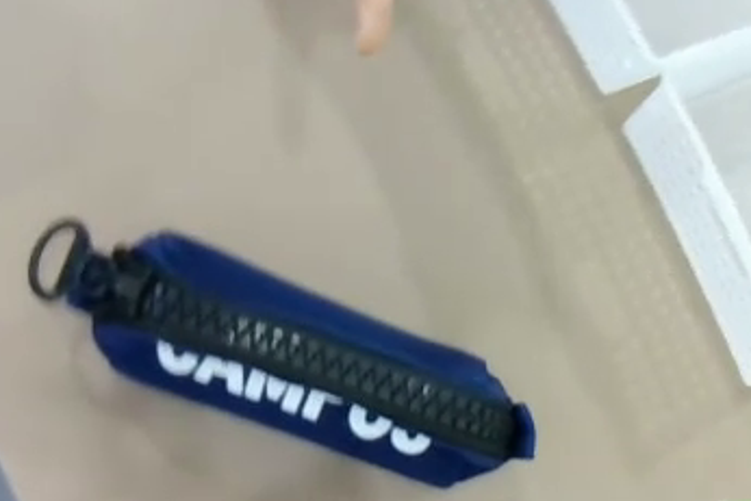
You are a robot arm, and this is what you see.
**Width of the navy pouch greater than 110 mm? Answer yes or no.**
no

**In this picture, how far from the camera is the navy pouch?**
316 mm

